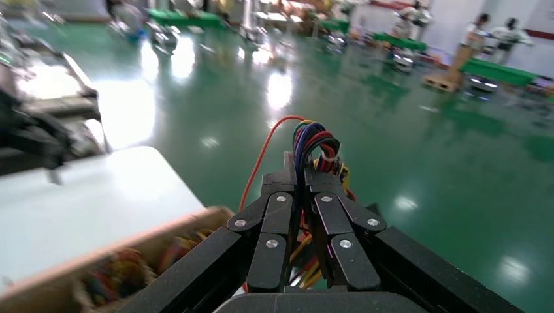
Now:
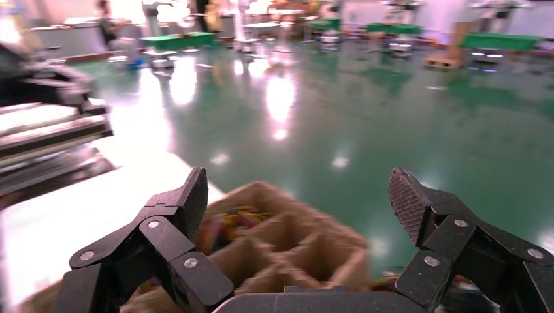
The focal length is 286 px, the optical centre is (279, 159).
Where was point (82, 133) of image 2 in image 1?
[70, 112]
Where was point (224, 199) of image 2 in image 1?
[190, 221]
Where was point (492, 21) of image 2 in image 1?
[494, 51]
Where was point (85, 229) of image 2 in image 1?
[60, 215]
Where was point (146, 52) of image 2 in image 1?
[149, 23]
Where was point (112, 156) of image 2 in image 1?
[98, 135]
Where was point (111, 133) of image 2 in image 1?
[97, 115]
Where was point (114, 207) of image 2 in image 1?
[90, 196]
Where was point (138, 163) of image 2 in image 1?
[121, 153]
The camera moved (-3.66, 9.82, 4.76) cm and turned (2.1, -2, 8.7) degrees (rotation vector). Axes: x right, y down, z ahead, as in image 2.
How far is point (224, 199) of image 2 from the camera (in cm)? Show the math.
Same point in image 1: (190, 221)
Lens distortion: small
Corrected for the turn = (190, 221) rotated by (-2.1, 2, -8.7) degrees = (211, 243)
Disparity in y = 243 - 199 = 44 px
Pixels from centre = 243 - 159 = 84 px
Depth = (focal length * move down - pixels from centre * move ahead) / disparity = (286 * 9.82 - 84 * 4.76) / 44 = (2808.52 - 399.84) / 44 = 2408.68 / 44 = 54.7 cm
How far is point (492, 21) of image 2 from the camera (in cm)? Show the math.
Same point in image 1: (494, 51)
Lens distortion: small
Corrected for the turn = (494, 51) rotated by (-2.1, 2, -8.7) degrees = (488, 28)
Disparity in y = 28 - 21 = 7 px, too small to triangulate
Depth by eye ≈ 663.0 cm
